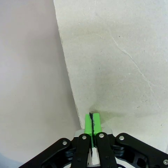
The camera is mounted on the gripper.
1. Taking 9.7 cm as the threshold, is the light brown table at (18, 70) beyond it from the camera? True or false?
True
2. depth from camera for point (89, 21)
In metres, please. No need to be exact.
0.12 m
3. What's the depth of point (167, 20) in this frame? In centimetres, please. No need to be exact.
10 cm
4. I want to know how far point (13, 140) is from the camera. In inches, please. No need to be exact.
12 in
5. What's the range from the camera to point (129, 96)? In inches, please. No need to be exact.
5 in
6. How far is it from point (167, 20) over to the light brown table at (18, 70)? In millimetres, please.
252 mm
